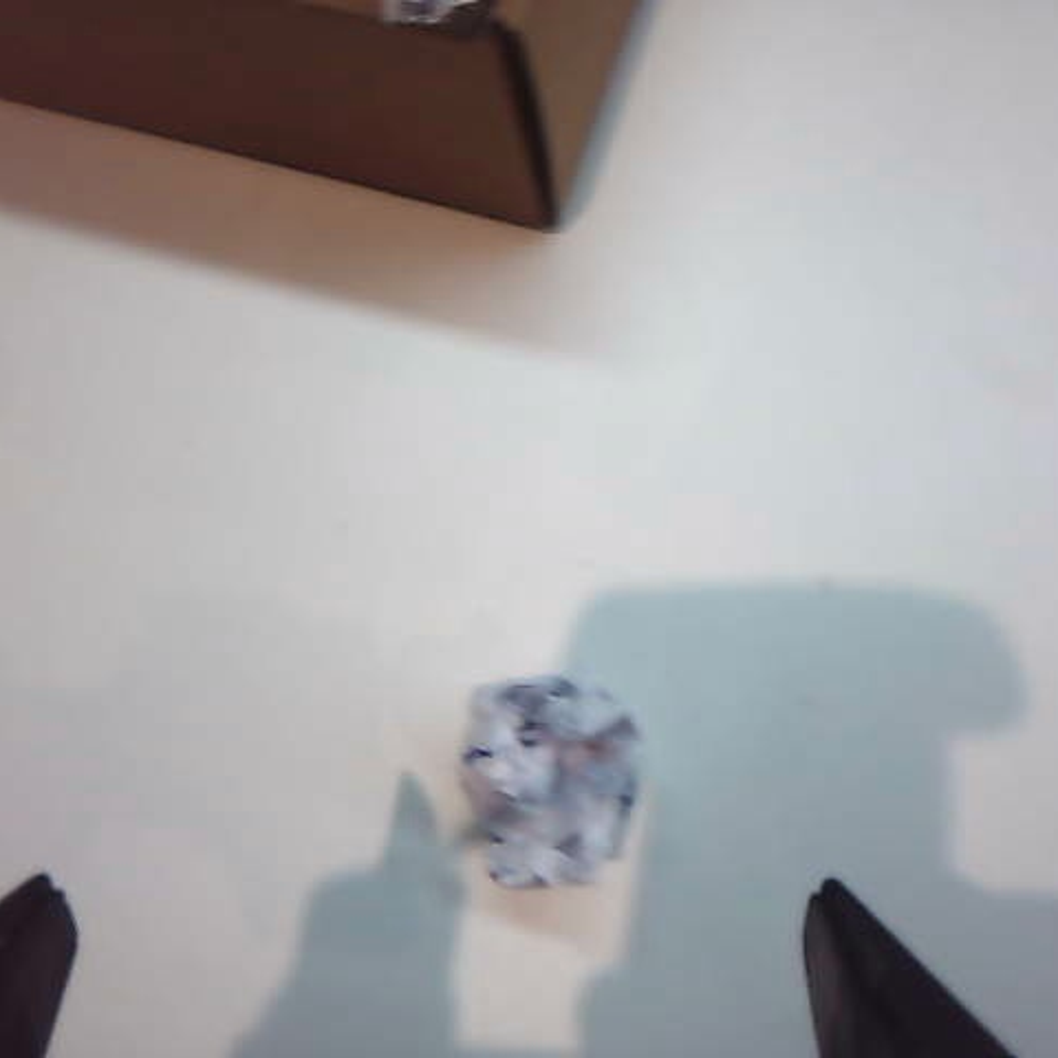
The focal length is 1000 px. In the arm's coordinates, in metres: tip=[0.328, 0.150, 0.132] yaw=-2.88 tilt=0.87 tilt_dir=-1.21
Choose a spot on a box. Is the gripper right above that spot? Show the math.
Box: at (468, 111)
Spot straight below the gripper: (543, 888)
Gap right in the picture ≈ -0.016 m
Gap up in the picture ≈ 0.143 m
Picture right, in the arm's axes = (cos(yaw), sin(yaw)) = (cos(-2.88), sin(-2.88)) = (-0.966, -0.259)
Picture up, in the arm's axes = (-sin(yaw), cos(yaw)) = (0.259, -0.966)
Move = gap right × picture right + gap up × picture up = -0.016 × (-0.966, -0.259) + 0.143 × (0.259, -0.966) = (0.052, -0.134) m
Target = tip + move = (0.328, 0.150) + (0.052, -0.134) = (0.380, 0.016) m
Length of the move = √(0.052² + (-0.134)²) = 0.144 m
Lined up (within 0.02 m)? 0.144 ≥ 0.02, so no
